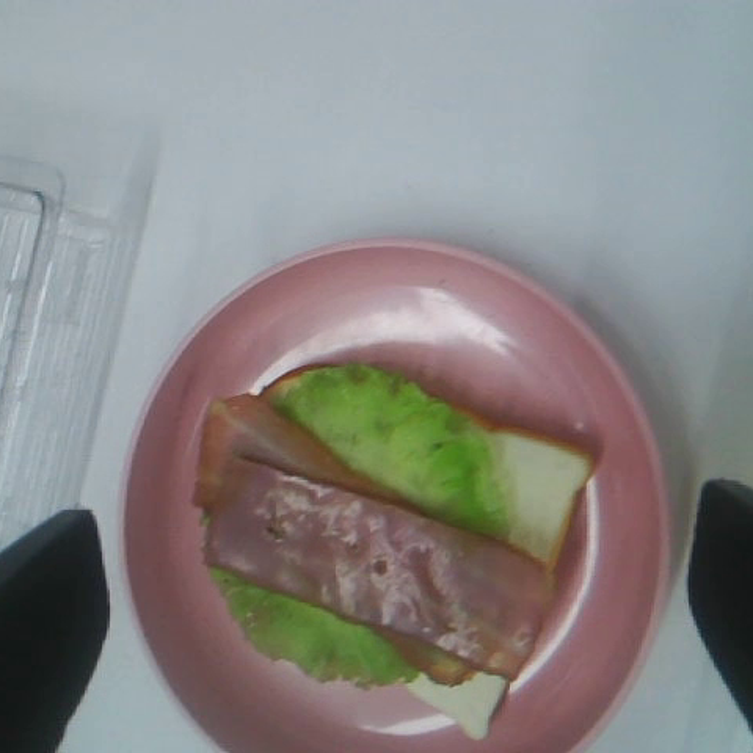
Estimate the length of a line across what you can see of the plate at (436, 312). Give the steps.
True span: about 19.9 cm
Edge pixels: (126, 496), (664, 496)
Apparent span = 664 - 126 = 538 px
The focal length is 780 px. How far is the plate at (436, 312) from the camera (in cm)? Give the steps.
Depth = focal length * true span / apparent span = 780 * 19.9 / 538 = 28.9 cm
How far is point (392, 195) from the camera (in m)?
0.318
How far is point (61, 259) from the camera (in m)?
0.349
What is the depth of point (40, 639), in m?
0.100
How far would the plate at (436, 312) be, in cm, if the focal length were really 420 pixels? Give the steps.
Depth = focal length * true span / apparent span = 420 * 19.9 / 538 = 15.5 cm
